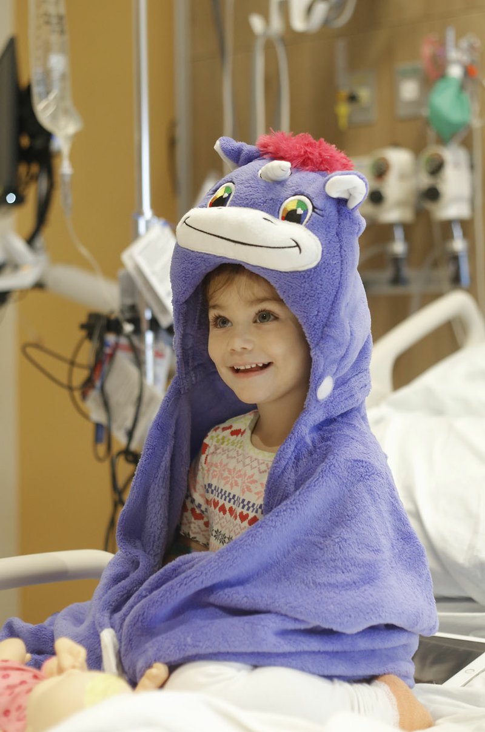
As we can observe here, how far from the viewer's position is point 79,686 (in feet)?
2.49

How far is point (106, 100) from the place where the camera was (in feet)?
9.24

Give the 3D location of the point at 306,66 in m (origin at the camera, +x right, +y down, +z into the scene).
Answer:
(0.20, -0.94, 2.65)

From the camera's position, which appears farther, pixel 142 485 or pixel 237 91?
pixel 237 91

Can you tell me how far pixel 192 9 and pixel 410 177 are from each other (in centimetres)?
106

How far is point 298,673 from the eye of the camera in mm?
861

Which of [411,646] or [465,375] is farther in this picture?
[465,375]

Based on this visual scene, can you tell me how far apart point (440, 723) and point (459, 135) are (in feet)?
5.81

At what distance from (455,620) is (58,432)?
1.82 meters

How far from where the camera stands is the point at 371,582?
91 centimetres

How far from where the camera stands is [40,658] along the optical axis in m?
1.03

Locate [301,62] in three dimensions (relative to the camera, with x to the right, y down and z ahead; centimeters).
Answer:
(18, -96, 266)

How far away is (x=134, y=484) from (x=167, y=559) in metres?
0.11

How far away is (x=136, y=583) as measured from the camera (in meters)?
1.06

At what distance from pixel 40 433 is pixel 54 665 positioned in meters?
2.06

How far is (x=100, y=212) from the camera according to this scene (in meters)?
2.86

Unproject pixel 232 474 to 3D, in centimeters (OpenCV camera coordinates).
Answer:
(-1, 14, 109)

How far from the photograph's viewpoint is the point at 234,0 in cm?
275

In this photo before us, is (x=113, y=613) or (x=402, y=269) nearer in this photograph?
(x=113, y=613)

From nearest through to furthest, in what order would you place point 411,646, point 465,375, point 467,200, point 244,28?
point 411,646
point 465,375
point 467,200
point 244,28

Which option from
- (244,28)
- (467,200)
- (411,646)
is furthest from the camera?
(244,28)

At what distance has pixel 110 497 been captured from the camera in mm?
2885

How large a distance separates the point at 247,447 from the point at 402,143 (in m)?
1.64
